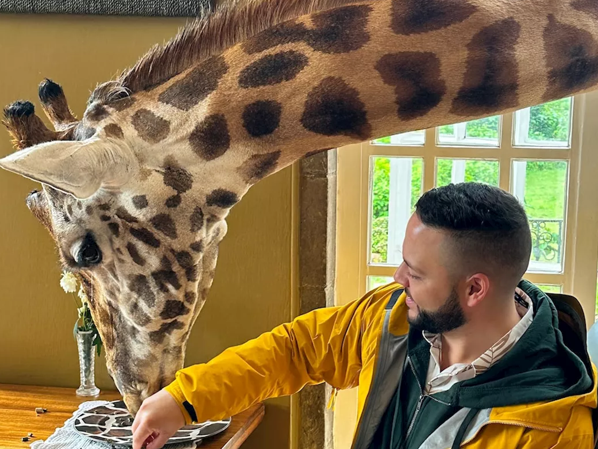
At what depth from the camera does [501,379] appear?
1.20 meters

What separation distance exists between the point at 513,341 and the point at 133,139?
29.7 inches

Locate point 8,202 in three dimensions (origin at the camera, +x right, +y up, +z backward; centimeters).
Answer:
(-83, 6, -206)

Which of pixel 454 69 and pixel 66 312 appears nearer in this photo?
pixel 454 69

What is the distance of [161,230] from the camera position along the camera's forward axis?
1254mm

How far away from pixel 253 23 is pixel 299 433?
4.14ft

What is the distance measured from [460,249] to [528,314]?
0.20 m

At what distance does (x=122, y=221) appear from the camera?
1.25m

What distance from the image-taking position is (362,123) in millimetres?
1163

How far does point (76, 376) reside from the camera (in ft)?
6.89

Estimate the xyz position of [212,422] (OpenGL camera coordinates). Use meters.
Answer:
(-0.21, -0.49, -1.77)

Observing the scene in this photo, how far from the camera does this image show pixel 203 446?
1660mm

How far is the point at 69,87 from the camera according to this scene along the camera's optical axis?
6.49ft

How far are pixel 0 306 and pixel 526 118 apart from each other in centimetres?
163

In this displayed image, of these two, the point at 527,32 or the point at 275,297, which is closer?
the point at 527,32

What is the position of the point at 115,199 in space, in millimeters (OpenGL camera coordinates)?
(-316, 44, -1231)

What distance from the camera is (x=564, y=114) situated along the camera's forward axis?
6.61 ft

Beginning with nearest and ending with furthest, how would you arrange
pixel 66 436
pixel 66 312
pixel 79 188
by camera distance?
pixel 79 188, pixel 66 436, pixel 66 312

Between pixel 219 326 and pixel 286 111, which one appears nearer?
pixel 286 111

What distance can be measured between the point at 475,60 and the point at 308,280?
98 centimetres

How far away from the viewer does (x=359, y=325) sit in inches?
57.1

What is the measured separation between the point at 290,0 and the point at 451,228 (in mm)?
474

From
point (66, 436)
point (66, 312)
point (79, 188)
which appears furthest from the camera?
point (66, 312)
